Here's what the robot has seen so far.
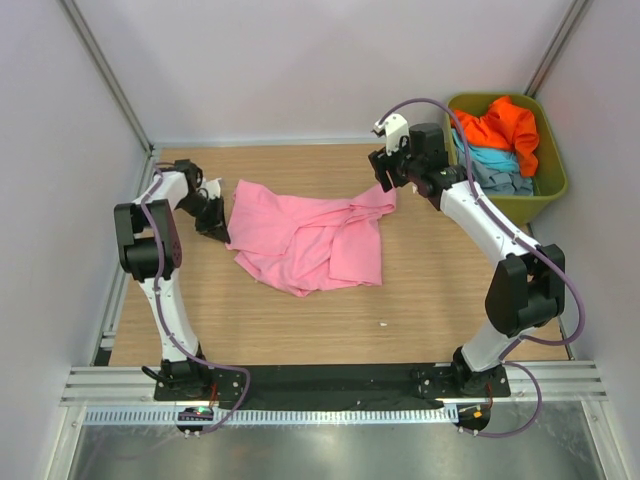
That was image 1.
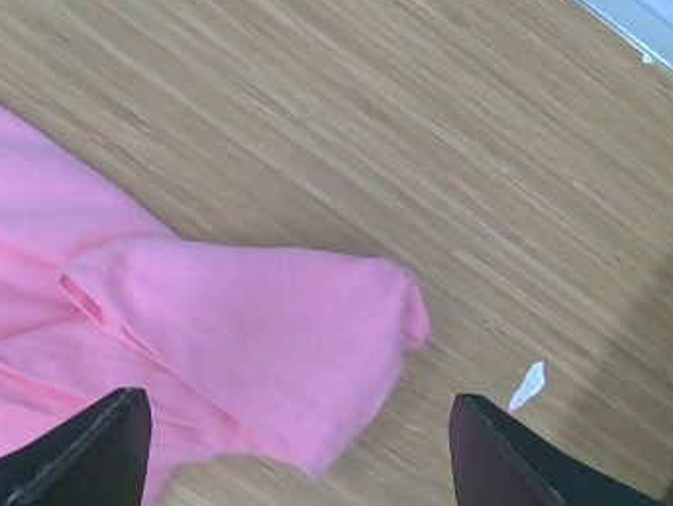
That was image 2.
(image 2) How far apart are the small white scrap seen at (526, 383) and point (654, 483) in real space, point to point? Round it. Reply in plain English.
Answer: Just about 8 cm.
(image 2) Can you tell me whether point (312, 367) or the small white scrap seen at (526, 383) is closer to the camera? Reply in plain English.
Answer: Point (312, 367) sits closer.
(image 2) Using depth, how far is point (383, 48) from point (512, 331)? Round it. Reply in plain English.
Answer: I get 15 cm.
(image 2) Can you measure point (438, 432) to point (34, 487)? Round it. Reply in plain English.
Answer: 29 cm or so.
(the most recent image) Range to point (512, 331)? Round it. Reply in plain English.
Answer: It's roughly 38 cm from the lens.
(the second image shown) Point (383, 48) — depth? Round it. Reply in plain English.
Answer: Close to 39 cm.
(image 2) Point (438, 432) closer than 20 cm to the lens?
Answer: no
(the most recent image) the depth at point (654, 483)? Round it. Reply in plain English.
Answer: Close to 38 cm.
